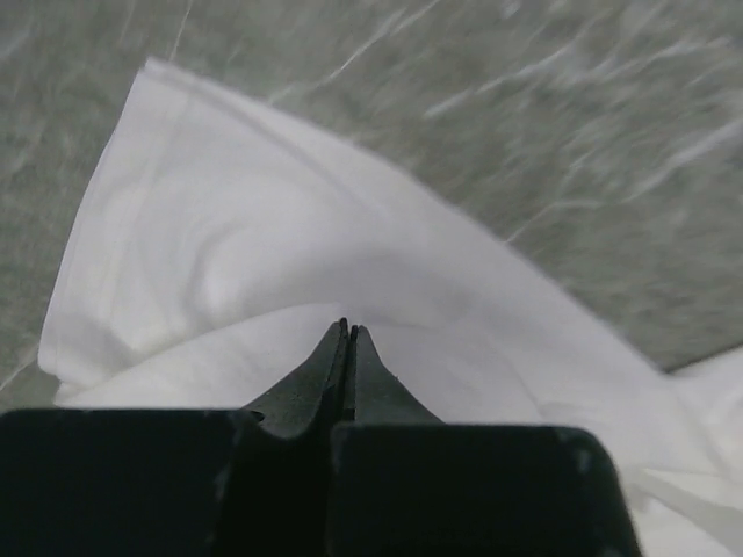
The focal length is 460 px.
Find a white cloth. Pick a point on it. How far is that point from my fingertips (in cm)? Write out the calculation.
Where the fingertips would meet: at (351, 335), depth ≈ 14.9 cm
White cloth: at (236, 229), depth ≈ 22.6 cm
Forward = object depth - fingertip depth = 22.6 - 14.9 = 7.7 cm
Right of the fingertips ≈ -6.1 cm
Down from the fingertips ≈ -4.4 cm
Distance = √(forward² + right² + down²) = √(7.7² + (-6.1)² + (-4.4)²) = 10.8 cm
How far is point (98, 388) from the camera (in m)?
0.224
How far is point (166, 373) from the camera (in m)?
0.227
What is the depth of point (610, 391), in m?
0.268
